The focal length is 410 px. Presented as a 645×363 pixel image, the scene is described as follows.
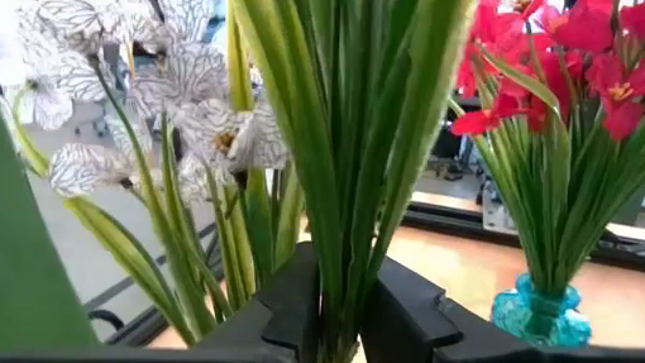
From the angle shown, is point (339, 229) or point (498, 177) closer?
point (339, 229)

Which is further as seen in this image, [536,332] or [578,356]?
[536,332]

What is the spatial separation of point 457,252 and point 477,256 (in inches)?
1.07

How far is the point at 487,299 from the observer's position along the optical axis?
1.557 ft

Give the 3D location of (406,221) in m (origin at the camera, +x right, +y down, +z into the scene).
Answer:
(0.132, 0.065, 0.657)

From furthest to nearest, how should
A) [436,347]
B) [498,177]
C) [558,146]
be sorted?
[498,177]
[558,146]
[436,347]

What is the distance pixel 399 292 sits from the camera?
0.076m

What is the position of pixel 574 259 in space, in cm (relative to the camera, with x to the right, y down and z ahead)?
(13.2, 4.1, 21.9)

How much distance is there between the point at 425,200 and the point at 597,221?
20.82 inches

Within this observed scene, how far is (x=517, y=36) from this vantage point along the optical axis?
183 millimetres

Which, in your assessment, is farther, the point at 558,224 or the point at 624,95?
the point at 558,224

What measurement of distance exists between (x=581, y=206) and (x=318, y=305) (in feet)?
0.573

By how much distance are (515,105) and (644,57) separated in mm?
48

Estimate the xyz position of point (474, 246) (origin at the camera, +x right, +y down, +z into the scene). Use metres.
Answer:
(0.221, 0.094, 0.605)

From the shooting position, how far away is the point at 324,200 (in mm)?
82

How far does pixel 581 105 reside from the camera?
185 millimetres

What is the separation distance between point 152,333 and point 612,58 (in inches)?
15.51

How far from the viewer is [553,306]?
233 mm

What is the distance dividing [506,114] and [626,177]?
0.195ft

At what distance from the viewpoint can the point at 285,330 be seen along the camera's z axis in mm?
62

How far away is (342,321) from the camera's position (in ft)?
0.295

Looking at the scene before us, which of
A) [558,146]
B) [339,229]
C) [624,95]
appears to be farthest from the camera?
[558,146]

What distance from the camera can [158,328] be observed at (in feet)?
1.266
